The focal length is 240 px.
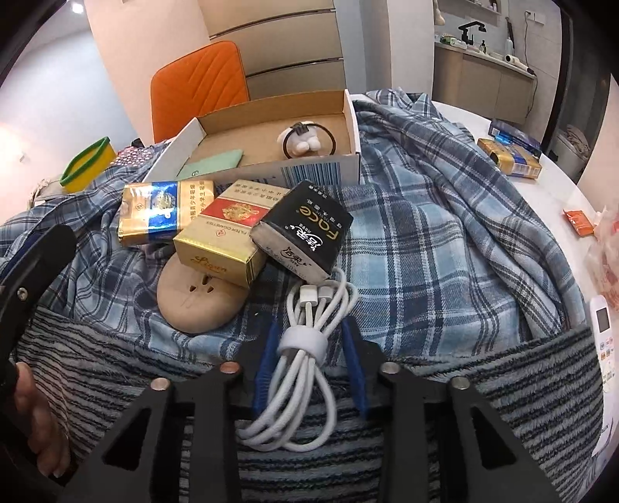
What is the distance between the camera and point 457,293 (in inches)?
4.75

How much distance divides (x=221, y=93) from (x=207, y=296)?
593 mm

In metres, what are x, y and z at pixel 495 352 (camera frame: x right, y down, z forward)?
(0.107, 0.053, 0.098)

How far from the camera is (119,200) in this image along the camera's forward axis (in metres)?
0.255

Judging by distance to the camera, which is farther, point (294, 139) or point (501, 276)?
point (294, 139)

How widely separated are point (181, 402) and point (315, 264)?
9.4 centimetres

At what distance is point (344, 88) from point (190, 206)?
3.317 feet

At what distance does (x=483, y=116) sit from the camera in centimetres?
94.0

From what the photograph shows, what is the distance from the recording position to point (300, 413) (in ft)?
0.258

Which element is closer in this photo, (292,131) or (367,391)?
(367,391)

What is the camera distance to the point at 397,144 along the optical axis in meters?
0.228

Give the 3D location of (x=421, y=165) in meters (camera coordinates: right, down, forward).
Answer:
(0.110, -0.095, 0.203)

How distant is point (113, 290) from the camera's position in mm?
185

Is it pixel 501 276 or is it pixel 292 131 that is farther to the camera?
pixel 292 131

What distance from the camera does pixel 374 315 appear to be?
0.455 feet

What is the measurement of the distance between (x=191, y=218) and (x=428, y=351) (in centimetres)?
19.2

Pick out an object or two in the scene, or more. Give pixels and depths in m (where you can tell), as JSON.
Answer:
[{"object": "bundled white charging cable", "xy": [305, 348]}, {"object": "black FOCO tissue pack", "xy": [305, 231], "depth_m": 0.133}]

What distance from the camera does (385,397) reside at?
6.6cm
